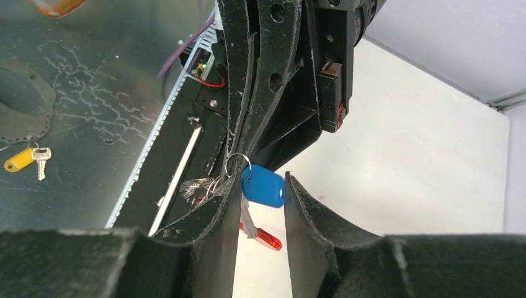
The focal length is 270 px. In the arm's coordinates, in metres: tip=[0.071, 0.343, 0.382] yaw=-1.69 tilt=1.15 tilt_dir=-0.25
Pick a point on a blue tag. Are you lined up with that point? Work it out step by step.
Blue tag: at (263, 185)
Where the gripper would land if lowered vertically: (210, 203)
Gap right in the image ≈ 0.002 m
Gap up in the image ≈ -0.004 m
Image right, in the arm's axes = (cos(yaw), sin(yaw)) = (cos(-1.69), sin(-1.69)) = (-0.119, -0.993)
Image up, in the arm's axes = (-sin(yaw), cos(yaw)) = (0.993, -0.119)
Move = gap right · image right + gap up · image up = 0.002 · (-0.119, -0.993) + (-0.004) · (0.993, -0.119) = (-0.004, -0.002) m
Goal = tip + move = (0.071, 0.343) + (-0.004, -0.002) = (0.067, 0.341) m
Length of the move = √((-0.004)² + (-0.002)²) = 0.004 m
Lined up (within 0.02 m)? 0.004 < 0.02, so yes
